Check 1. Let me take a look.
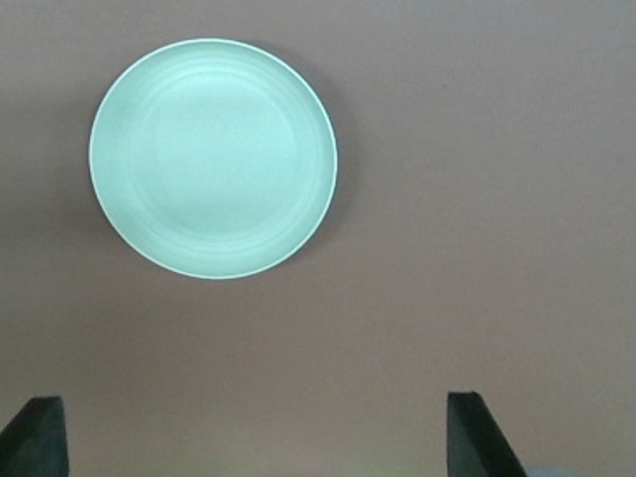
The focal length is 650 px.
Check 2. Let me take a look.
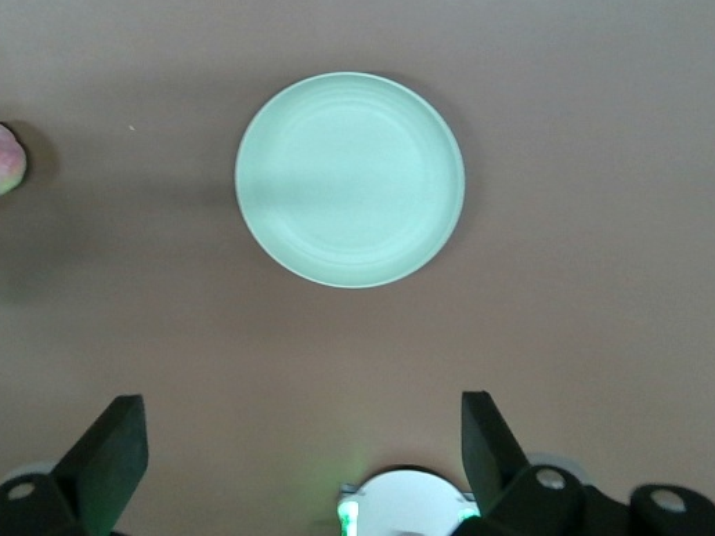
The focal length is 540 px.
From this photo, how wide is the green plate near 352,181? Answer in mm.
It's about 230 millimetres across.
